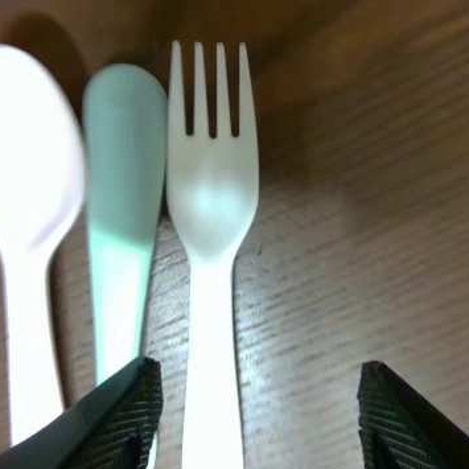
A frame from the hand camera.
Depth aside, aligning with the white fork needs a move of 0.5 inches left and 1.5 inches up.
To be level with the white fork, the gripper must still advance 1.9 inches.
